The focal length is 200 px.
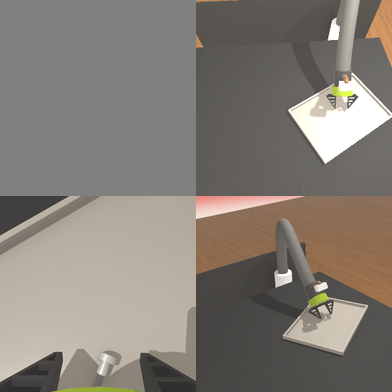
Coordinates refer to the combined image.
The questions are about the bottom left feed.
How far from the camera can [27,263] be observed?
16.0cm

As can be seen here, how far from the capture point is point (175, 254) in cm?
14.8

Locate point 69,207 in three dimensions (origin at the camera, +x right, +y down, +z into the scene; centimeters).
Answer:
(-2.5, -7.5, 17.1)

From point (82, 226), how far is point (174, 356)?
124mm

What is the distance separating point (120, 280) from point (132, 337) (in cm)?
4.3

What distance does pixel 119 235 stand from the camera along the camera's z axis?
0.16 metres

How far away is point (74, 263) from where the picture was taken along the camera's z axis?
15.4cm

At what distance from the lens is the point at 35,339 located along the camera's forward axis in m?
0.13

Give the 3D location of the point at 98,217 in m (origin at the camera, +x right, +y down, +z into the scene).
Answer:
(0.000, -0.067, 0.171)

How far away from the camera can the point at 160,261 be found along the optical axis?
147 millimetres

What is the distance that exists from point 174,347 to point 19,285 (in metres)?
0.12

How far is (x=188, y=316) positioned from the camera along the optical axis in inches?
5.03

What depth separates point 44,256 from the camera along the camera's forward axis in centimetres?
16.0

